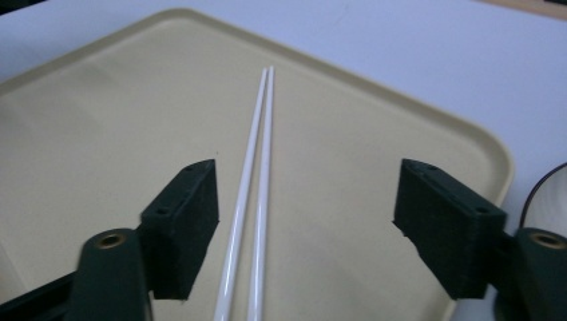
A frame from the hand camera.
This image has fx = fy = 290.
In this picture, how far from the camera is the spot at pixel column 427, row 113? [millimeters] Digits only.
211

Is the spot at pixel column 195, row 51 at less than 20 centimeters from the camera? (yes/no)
no

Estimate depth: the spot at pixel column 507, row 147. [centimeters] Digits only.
18.3

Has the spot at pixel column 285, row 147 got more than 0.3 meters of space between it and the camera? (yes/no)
no

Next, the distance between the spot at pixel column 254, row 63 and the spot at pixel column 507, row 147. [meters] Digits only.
0.210

